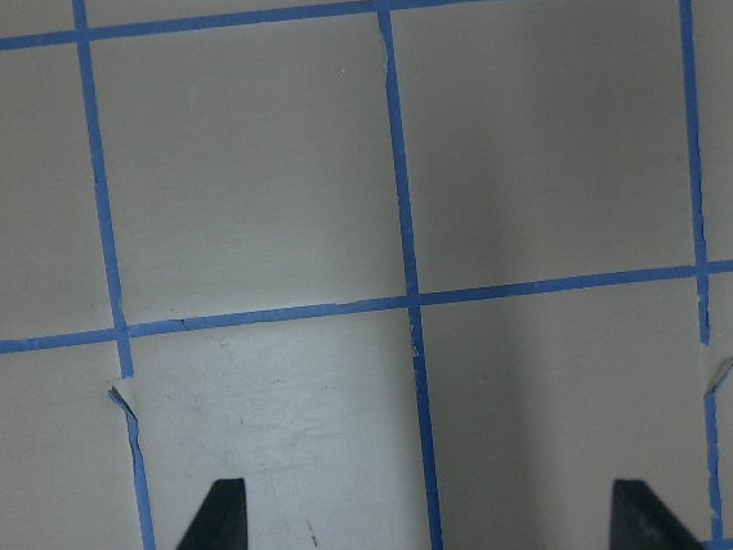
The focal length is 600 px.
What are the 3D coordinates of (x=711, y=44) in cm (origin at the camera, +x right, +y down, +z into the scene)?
(28.2, -18.9, 47.9)

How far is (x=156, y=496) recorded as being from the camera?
50.5 centimetres

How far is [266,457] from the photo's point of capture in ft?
1.651

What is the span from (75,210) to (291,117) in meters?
0.191

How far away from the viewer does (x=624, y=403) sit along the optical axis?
19.70 inches

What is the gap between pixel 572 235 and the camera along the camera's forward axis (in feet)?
1.607

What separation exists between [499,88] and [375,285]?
18.9 centimetres

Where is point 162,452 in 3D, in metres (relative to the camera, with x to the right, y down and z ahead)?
(-0.170, 0.149, 0.503)

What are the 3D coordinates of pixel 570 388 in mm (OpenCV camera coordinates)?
(172, 96, 499)

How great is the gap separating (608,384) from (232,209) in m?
0.346

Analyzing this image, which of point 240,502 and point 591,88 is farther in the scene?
point 591,88

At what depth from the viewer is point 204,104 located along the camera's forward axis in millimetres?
481

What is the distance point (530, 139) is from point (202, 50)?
0.273m

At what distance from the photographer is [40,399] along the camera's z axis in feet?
1.638

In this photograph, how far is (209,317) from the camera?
49.4 centimetres

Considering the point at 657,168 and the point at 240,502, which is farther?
the point at 657,168

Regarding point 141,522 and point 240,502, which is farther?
point 141,522

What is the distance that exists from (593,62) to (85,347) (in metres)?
0.476

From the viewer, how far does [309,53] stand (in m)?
0.478

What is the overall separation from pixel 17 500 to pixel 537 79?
0.556 metres

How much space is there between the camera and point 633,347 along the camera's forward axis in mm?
497
